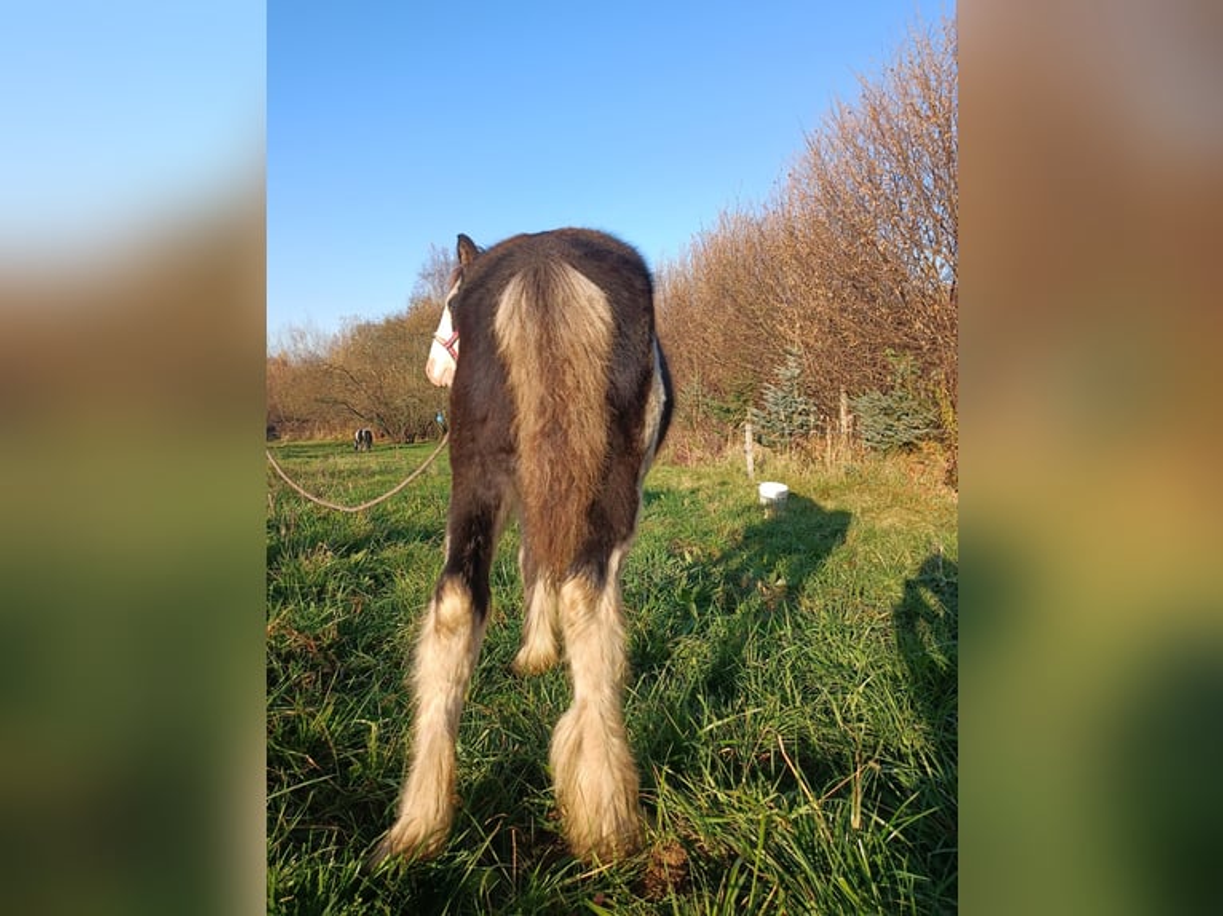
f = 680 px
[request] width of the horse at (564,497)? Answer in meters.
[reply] 0.37m.
